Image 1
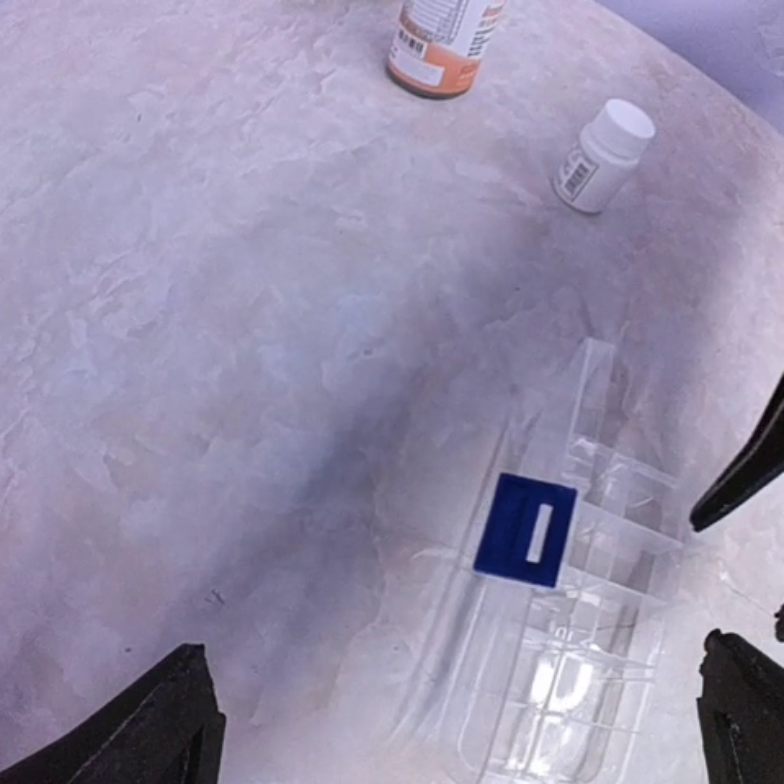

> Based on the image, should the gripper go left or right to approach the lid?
right
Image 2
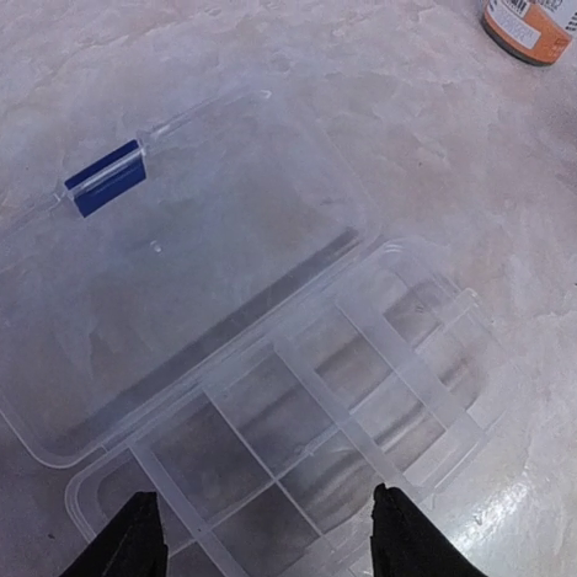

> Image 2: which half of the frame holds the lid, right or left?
left
